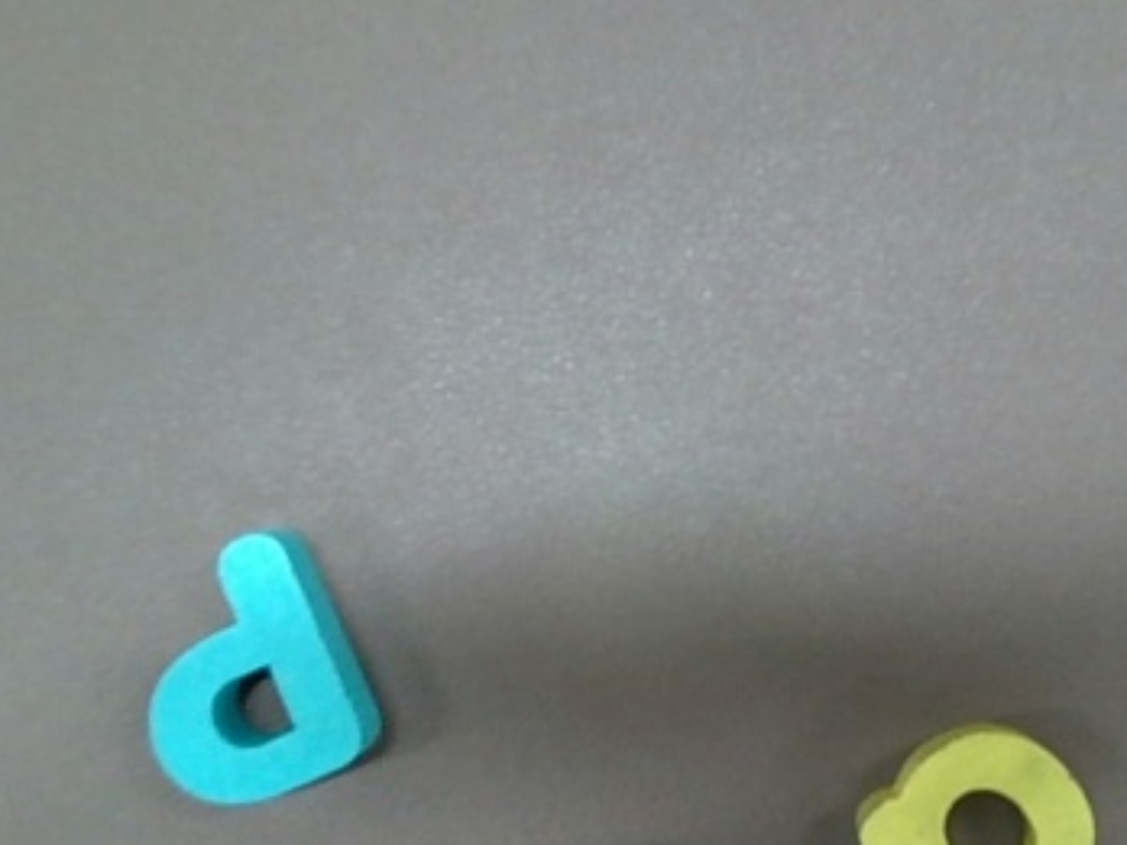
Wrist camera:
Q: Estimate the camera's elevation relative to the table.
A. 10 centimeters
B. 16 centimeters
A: B. 16 centimeters
